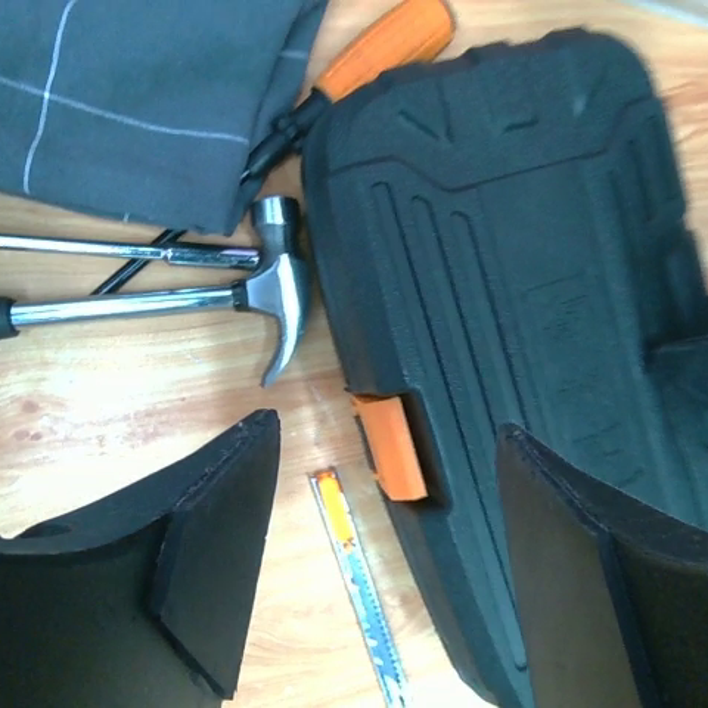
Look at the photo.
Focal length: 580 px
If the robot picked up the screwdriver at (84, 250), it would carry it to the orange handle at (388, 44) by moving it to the right in the frame.
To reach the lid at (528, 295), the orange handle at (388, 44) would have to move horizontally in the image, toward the right.
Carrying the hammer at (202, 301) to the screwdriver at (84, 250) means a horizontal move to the left in the frame.
